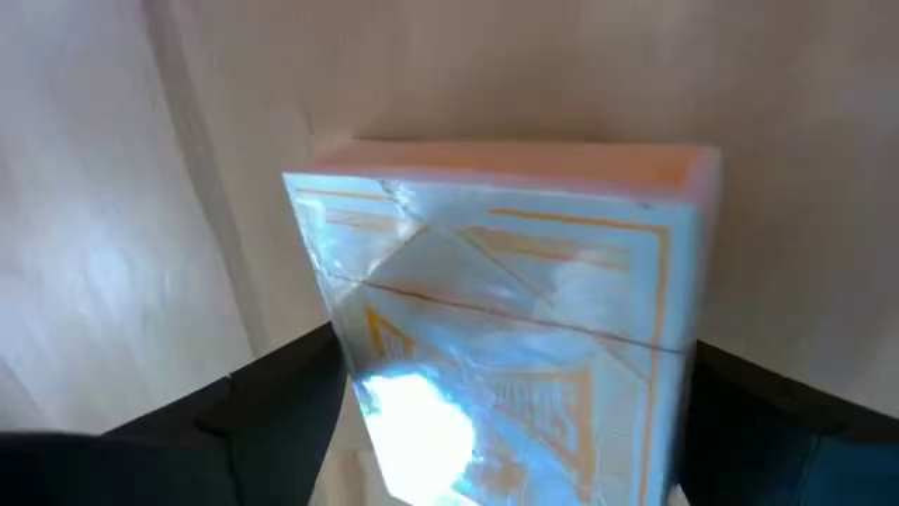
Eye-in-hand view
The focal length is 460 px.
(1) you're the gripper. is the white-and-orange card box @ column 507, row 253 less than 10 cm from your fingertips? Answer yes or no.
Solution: Yes
